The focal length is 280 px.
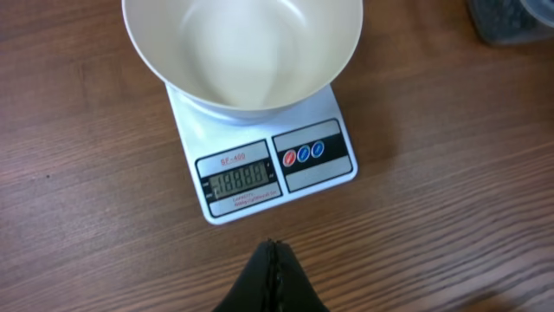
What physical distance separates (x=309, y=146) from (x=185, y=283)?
16.9 centimetres

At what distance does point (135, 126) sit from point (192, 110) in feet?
0.208

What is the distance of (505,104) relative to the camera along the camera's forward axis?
1.056 ft

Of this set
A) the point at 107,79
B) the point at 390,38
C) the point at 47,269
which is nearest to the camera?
the point at 47,269

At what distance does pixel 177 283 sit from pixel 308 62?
229 millimetres

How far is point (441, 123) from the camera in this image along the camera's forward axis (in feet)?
1.013

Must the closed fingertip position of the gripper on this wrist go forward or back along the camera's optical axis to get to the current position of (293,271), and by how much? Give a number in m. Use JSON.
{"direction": "back", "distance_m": 0.024}

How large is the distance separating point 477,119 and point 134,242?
0.381 metres

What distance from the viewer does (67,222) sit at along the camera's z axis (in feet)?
0.824

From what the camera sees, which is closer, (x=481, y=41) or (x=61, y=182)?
(x=61, y=182)

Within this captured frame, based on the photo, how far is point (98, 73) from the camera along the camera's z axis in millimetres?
278

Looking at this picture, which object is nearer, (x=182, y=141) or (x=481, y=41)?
(x=182, y=141)

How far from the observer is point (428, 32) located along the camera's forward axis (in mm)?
329

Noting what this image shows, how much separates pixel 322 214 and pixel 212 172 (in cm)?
11.4

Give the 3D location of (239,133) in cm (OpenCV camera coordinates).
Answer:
(-3.6, -2.2, 25.9)

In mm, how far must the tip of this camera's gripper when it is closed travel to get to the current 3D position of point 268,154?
169

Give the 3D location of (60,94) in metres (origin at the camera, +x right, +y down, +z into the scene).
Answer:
(-0.212, -0.060, 0.271)

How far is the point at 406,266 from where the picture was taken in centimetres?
27.7

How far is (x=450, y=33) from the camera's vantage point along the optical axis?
1.088 ft

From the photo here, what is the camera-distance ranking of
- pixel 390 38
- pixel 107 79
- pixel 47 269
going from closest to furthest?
pixel 47 269 < pixel 107 79 < pixel 390 38

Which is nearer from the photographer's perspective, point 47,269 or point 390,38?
point 47,269

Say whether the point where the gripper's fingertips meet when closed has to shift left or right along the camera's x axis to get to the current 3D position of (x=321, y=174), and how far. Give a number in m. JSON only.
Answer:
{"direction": "right", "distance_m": 0.042}

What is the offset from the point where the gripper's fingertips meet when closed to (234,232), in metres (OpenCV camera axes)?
(-0.040, 0.038, 0.170)

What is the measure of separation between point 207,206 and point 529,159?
13.91 inches

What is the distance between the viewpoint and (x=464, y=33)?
33.4 centimetres

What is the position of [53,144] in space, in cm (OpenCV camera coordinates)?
(-21.2, -1.2, 26.2)

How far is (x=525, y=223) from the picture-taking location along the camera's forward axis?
11.74 inches
